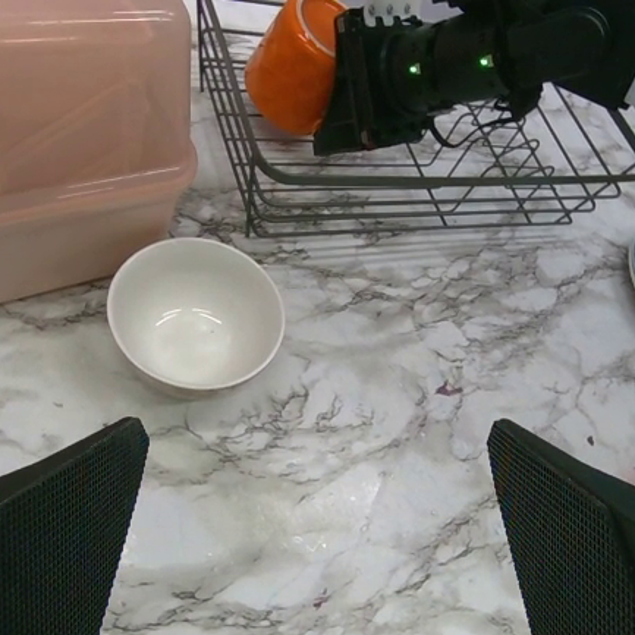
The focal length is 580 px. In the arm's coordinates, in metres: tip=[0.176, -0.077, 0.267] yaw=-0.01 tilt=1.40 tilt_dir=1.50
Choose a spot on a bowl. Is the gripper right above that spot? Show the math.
Bowl: pixel (194, 313)
Where the gripper would land: (205, 577)
Error right in the image ≈ -0.031 m
Error up in the image ≈ 0.187 m
Image right, in the arm's axes = (cos(yaw), sin(yaw)) = (cos(-0.01), sin(-0.01)) = (1.000, -0.010)
Image up, in the arm's axes = (-sin(yaw), cos(yaw)) = (0.010, 1.000)
Move = error right × image right + error up × image up = -0.031 × (1.000, -0.010) + 0.187 × (0.010, 1.000) = (-0.029, 0.187) m
Goal = tip + move = (0.176, -0.077) + (-0.029, 0.187) = (0.147, 0.110) m
Distance to move = √((-0.029)² + 0.187²) = 0.189 m
Lined up (within 0.02 m)? 0.189 ≥ 0.02, so no
